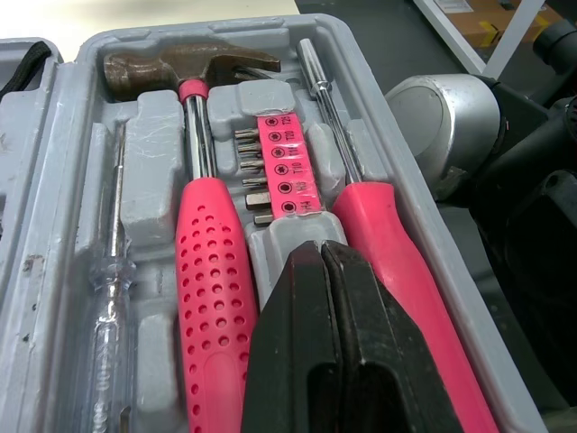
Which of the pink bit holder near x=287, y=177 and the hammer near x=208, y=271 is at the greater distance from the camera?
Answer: the pink bit holder
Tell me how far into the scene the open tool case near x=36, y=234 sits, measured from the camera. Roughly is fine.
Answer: 10 cm
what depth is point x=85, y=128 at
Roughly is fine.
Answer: 13 cm
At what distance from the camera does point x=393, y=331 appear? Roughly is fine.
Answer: 6 cm
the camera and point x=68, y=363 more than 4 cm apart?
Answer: yes
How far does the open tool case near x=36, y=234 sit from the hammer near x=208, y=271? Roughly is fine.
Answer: 5 cm
